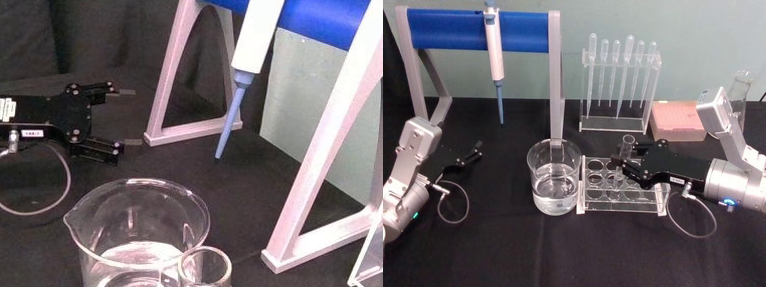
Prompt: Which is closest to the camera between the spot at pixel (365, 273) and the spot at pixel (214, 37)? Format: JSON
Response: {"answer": "spot at pixel (365, 273)"}

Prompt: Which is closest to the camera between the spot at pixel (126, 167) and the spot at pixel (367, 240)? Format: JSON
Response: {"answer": "spot at pixel (367, 240)"}

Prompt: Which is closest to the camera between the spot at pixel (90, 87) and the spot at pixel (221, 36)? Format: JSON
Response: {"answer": "spot at pixel (90, 87)"}

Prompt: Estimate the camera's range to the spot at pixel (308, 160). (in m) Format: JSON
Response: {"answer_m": 0.350}

